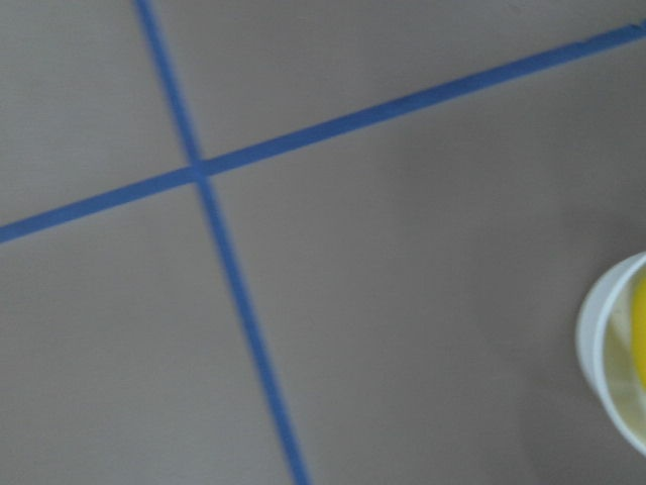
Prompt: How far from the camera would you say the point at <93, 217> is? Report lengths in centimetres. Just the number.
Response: 31.5

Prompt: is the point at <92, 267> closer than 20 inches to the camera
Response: yes

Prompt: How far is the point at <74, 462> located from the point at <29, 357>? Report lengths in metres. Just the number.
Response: 0.078

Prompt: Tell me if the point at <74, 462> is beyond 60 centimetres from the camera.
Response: no

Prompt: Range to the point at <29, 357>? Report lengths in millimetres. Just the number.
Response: 321

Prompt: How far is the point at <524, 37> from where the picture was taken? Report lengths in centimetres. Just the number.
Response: 28.8

